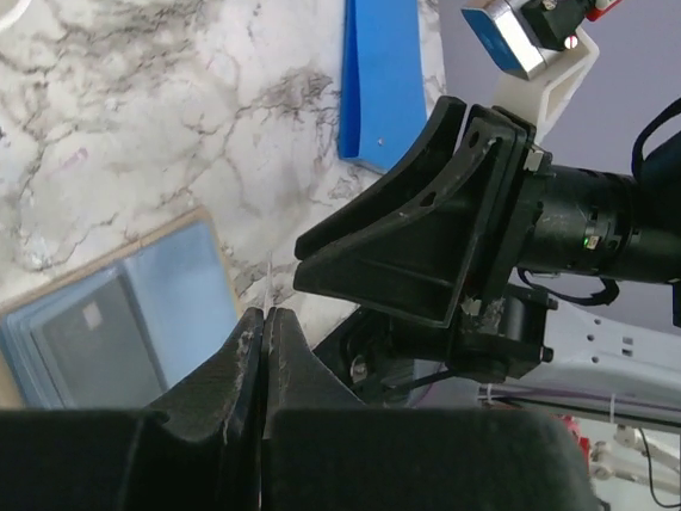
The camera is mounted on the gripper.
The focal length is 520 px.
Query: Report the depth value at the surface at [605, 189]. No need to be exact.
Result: approx. 27 centimeters
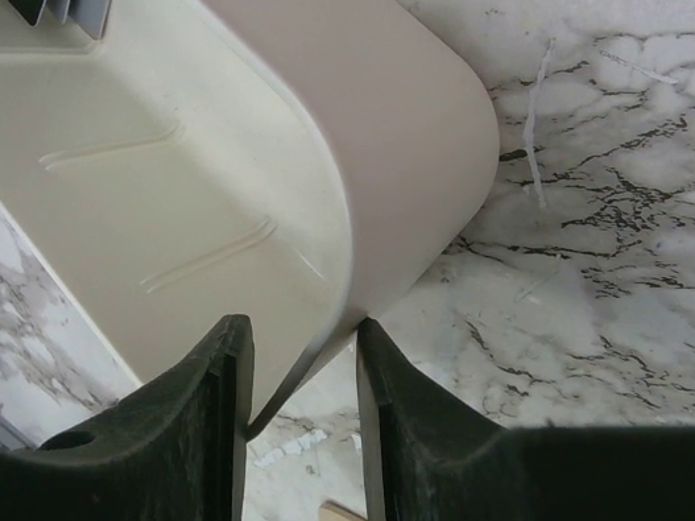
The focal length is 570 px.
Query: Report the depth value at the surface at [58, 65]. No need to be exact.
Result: approx. 22 centimeters
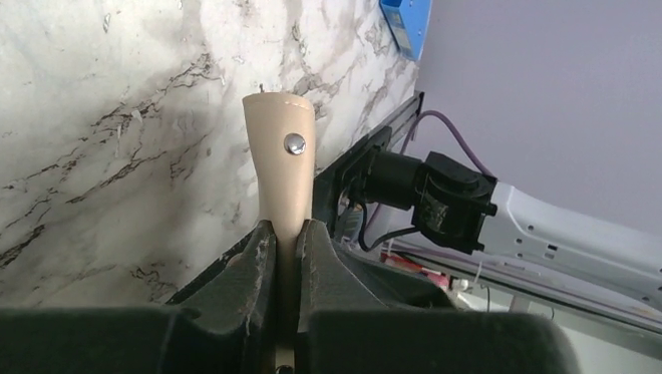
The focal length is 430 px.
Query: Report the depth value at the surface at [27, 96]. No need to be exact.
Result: approx. 12 centimeters
